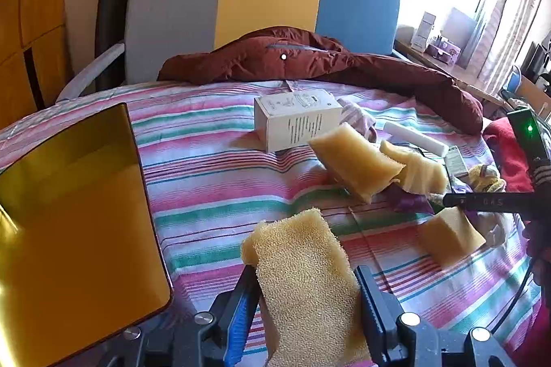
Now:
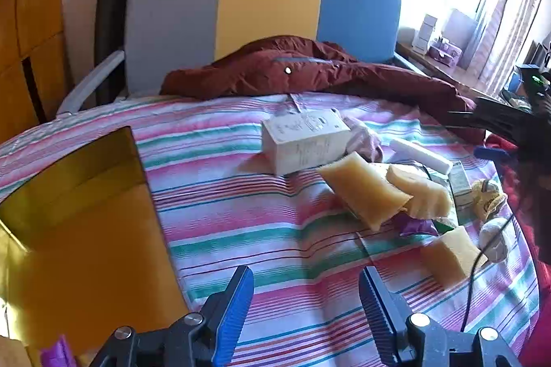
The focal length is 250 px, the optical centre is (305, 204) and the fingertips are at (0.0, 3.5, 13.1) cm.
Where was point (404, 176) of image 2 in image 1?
[396, 149]
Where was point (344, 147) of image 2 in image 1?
[337, 125]
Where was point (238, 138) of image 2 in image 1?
[232, 118]
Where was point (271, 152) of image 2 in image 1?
[263, 129]
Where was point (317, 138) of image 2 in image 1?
[309, 114]
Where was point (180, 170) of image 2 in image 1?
[172, 146]
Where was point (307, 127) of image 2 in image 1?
[300, 104]
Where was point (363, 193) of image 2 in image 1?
[352, 161]
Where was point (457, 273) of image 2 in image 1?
[455, 254]
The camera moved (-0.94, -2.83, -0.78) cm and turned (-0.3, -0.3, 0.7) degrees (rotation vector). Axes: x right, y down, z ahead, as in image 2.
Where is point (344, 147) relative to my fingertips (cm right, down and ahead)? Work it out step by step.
In image 1: (337, 125)
Lens distortion: small
Corrected for the turn = (337, 125) rotated by (0.3, 0.3, -0.7) degrees = (337, 123)
Shift in y = 123 - 147 = -24 px
Pixels from centre = 123 - 204 = -81 px
Depth = (focal length × move down - pixels from centre × move ahead) / shift = (250 × (-2.83) - (-81) × (-0.78)) / (-24) = (-707.5 - 63.18) / (-24) = -770.68 / (-24) = 32.1 cm
Right of the camera ≈ 5.2 cm
Down from the camera ≈ -7.6 cm
From the fingertips = (right, down, depth) - fingertips = (5.2, -7.6, 32.1) - (0.0, 3.5, 13.1) = (5.2, -11.1, 19.0) cm
Between the fingers? no
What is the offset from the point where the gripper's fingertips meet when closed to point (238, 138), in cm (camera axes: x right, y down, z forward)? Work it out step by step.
In image 1: (232, 118)
Lens distortion: too large to triangulate
Depth by eye ≈ 32.4 cm
Right of the camera ≈ -9.2 cm
Down from the camera ≈ -9.0 cm
From the fingertips = (right, down, depth) - fingertips = (-9.2, -9.0, 32.4) - (0.0, 3.5, 13.1) = (-9.2, -12.5, 19.3) cm
Between the fingers? no
